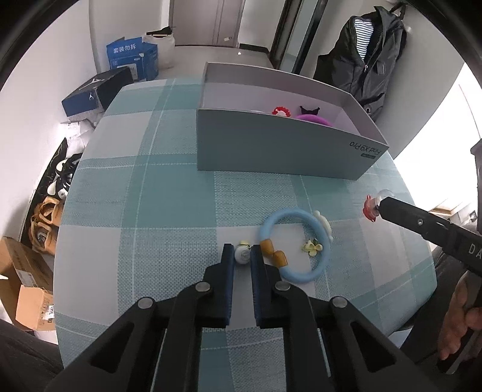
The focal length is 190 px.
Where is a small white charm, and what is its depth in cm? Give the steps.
Pixel: (242, 255)
Opposite edges: (240, 264), (244, 240)
Size in pixels = √((244 − 240)² + (264 − 240)²) = 24 px
Real size ≈ 1.7 cm
Distance from the camera = focal length × real size / size in pixels = 190 × 1.7 / 24 = 13.5 cm
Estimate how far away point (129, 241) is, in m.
0.117
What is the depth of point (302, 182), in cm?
17.1
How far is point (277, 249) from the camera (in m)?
0.136
